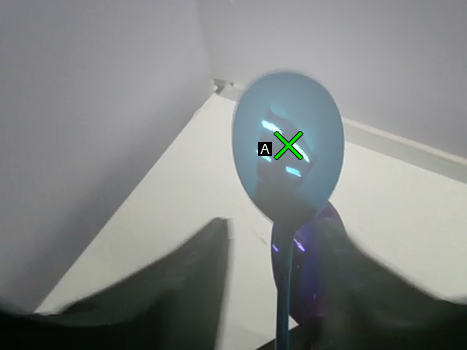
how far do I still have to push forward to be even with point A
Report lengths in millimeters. Still 8 millimeters.
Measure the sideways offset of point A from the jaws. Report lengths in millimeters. It comes to 6 millimeters to the right.
